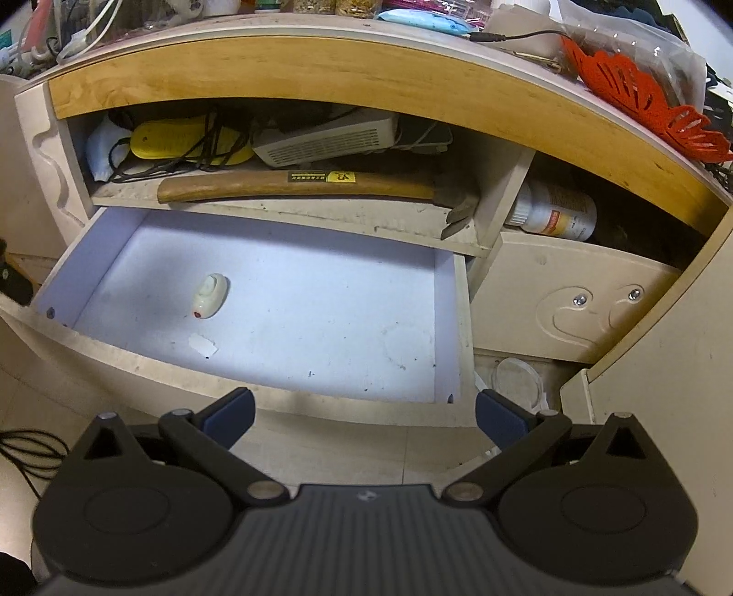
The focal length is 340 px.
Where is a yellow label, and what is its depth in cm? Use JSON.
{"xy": [334, 176], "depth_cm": 30.5}
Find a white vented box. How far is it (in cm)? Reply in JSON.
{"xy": [362, 131], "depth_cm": 29.0}
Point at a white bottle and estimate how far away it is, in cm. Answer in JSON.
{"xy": [548, 210], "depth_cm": 29.9}
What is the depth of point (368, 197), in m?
0.328
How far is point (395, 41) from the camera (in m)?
0.162
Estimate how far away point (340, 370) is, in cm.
30.8
